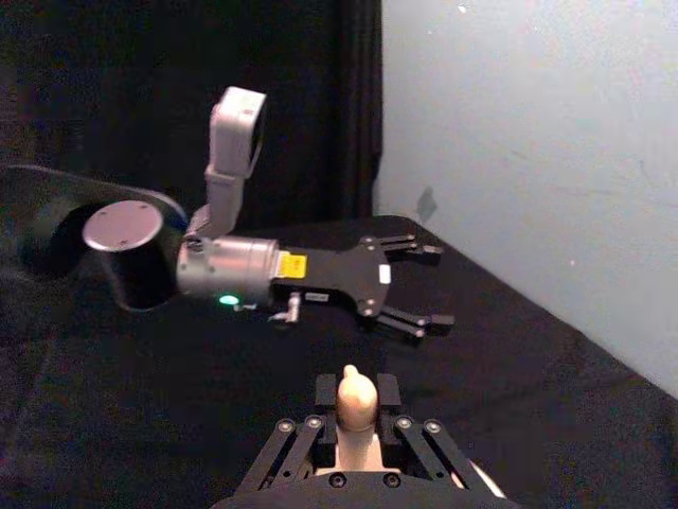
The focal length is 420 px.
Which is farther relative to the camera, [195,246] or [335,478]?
[195,246]

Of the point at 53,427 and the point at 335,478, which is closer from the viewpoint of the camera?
the point at 335,478

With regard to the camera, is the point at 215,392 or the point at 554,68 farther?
the point at 554,68

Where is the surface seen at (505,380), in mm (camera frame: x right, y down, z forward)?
(172, 128, 424)

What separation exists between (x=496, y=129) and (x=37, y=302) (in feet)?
3.053

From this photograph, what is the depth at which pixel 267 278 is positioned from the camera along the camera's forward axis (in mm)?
333

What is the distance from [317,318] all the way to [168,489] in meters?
0.257

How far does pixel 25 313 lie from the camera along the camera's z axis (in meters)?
0.848

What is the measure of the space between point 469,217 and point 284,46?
1.650 feet

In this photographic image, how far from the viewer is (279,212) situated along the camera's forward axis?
3.150 feet

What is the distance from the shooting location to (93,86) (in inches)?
29.35

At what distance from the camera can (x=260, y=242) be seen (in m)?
0.347

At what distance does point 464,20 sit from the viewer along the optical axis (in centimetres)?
61.7

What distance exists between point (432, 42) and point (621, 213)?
0.431 meters

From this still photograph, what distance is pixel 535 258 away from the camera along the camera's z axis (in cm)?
55.8

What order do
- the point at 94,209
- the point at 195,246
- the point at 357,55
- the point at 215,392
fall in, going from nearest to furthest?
the point at 195,246 < the point at 94,209 < the point at 215,392 < the point at 357,55

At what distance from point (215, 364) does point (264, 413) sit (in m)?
0.089

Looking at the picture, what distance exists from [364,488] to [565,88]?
20.51 inches

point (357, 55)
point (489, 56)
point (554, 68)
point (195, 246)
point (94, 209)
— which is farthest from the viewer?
point (357, 55)

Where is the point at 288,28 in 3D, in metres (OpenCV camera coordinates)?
(-0.095, -0.448, 0.818)

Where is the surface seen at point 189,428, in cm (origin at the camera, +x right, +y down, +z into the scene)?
(-12.7, 15.0, 35.7)

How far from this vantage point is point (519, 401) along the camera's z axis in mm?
396

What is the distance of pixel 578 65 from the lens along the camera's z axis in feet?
1.498
